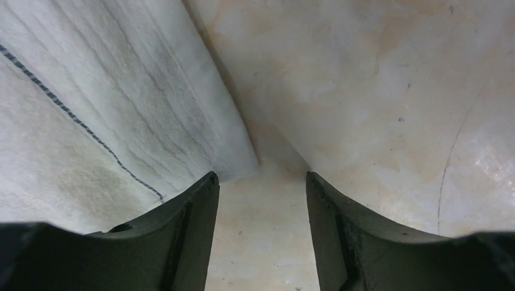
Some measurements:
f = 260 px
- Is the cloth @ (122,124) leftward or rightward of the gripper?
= left
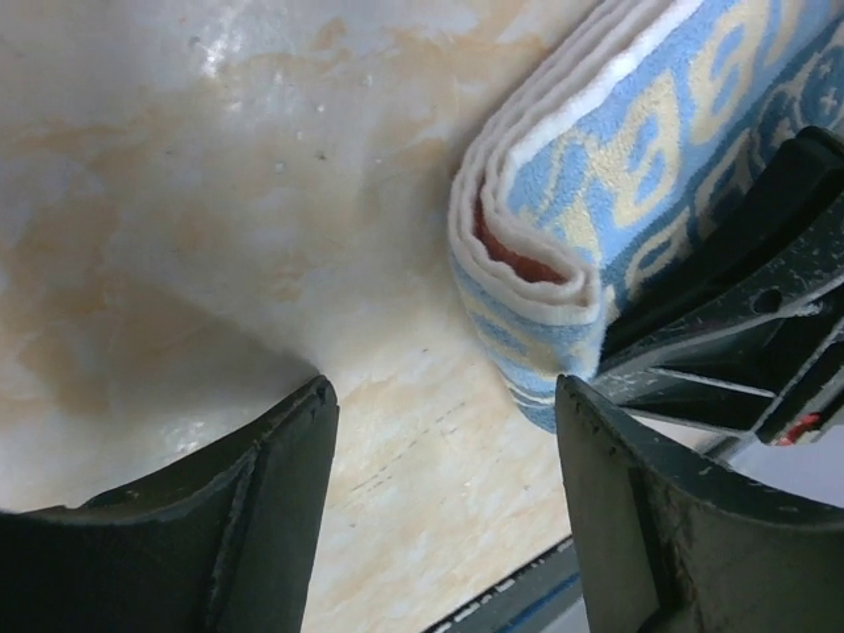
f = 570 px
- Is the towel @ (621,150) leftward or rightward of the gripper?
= right
